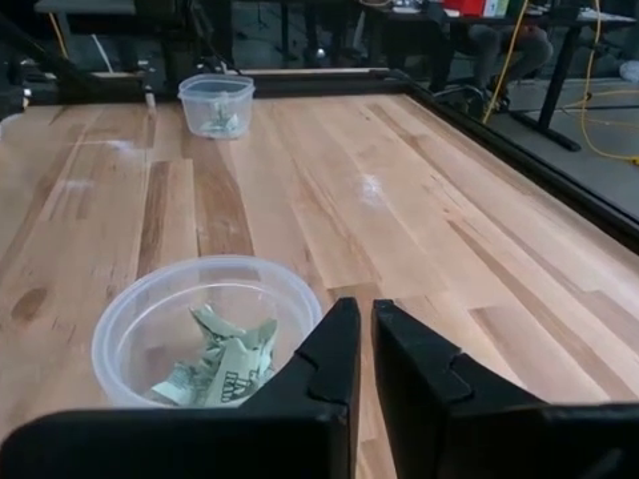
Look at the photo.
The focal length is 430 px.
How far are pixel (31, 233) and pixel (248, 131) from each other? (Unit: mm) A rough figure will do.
approximately 293 millimeters

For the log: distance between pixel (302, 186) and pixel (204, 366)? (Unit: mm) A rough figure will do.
approximately 254 millimeters

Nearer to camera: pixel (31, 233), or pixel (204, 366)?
pixel (204, 366)

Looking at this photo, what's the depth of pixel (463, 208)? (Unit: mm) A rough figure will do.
approximately 427 millimeters

